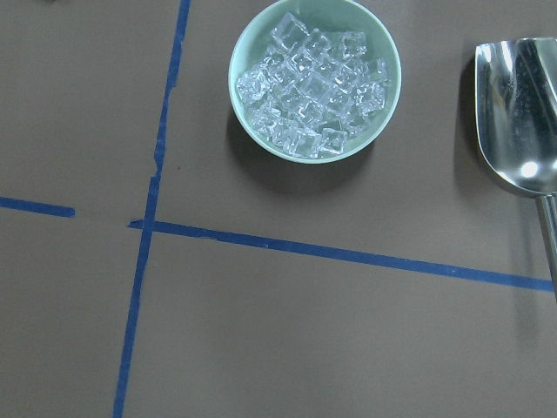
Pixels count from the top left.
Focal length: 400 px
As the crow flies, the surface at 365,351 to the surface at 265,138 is 211mm.
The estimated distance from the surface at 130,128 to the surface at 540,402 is 449mm.
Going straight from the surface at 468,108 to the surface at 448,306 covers 181mm.
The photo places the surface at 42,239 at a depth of 382mm.
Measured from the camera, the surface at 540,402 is 356mm away.
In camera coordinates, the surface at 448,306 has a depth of 362mm.
